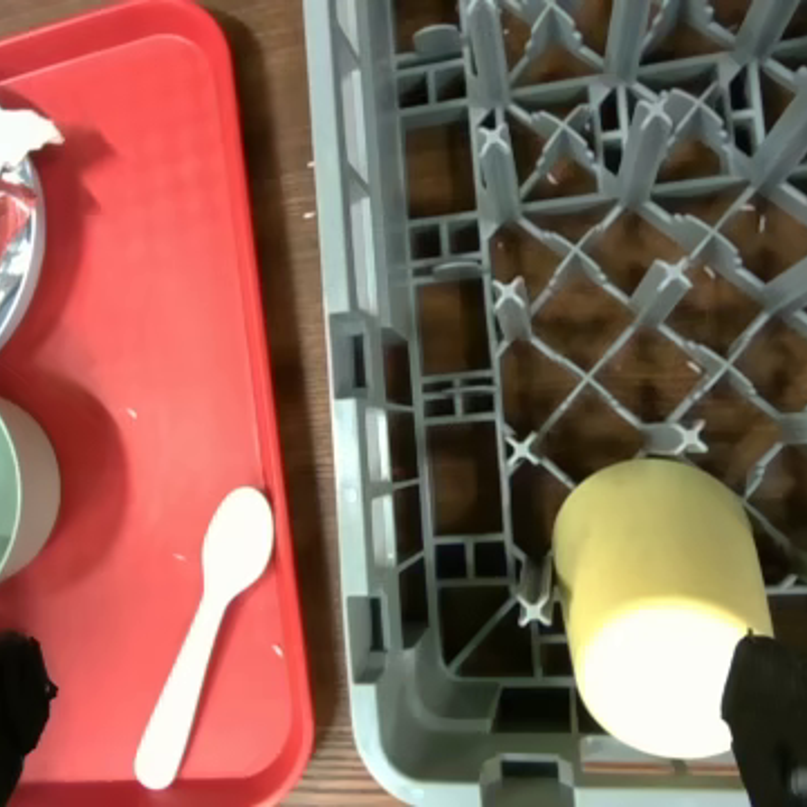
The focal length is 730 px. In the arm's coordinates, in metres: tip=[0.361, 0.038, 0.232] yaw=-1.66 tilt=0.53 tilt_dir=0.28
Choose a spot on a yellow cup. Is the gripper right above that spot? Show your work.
Yellow cup: at (655, 595)
Where the gripper would land: (493, 514)
Gap right in the picture: about 0.053 m
Gap up in the picture: about -0.013 m
Picture right, in the arm's axes = (cos(yaw), sin(yaw)) = (cos(-1.66), sin(-1.66)) = (-0.089, -0.996)
Picture up, in the arm's axes = (-sin(yaw), cos(yaw)) = (0.996, -0.089)
Move = gap right * picture right + gap up * picture up = 0.053 * (-0.089, -0.996) + (-0.013) * (0.996, -0.089) = (-0.018, -0.052) m
Target = tip + move = (0.361, 0.038) + (-0.018, -0.052) = (0.343, -0.014) m
Distance to move = sqrt((-0.018)^2 + (-0.052)^2) = 0.055 m
Lined up (within 0.02 m)? 0.055 >= 0.02, so no
